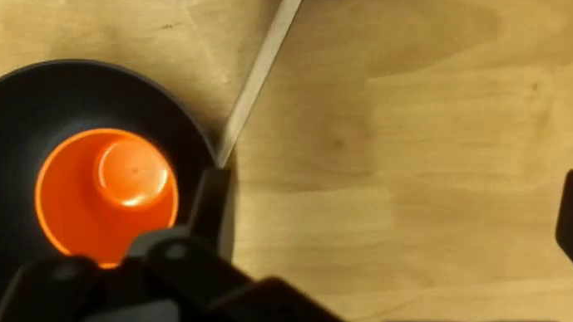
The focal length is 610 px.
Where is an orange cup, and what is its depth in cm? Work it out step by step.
Pixel: (105, 201)
Opposite edges: (46, 234), (160, 153)
Apparent span = sqrt((160 - 46)**2 + (234 - 153)**2) = 140 px
Physical span ~ 9.4 cm
Distance from the camera = focal length * physical span / apparent span = 610 * 9.4 / 140 = 41.0 cm
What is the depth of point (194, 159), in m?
0.403
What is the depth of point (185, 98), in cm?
41.9
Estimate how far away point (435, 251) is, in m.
0.441
